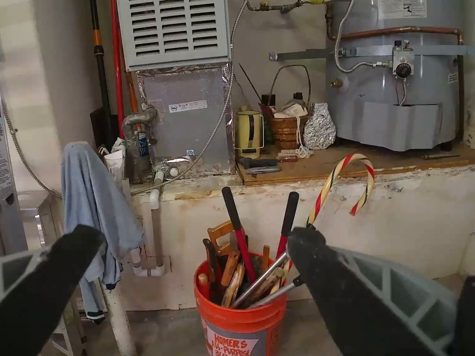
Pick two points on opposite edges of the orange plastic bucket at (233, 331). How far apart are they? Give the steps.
Physical size ≈ 26.9 cm
Edge pixels: (197, 306), (280, 322)
Size in the image = sqrt((280 - 197)^2 + (322 - 306)^2) = 85 px
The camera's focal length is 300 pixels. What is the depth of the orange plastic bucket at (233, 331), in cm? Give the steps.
Distance = focal length * physical size / size in the image = 300 * 26.9 / 85 = 94.9 cm
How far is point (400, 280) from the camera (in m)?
0.07
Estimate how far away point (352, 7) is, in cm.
105.6
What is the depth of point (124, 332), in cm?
107.7
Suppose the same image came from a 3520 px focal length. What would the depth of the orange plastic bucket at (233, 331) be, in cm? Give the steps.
Distance = focal length * physical size / size in the image = 3520 * 26.9 / 85 = 1114.0 cm
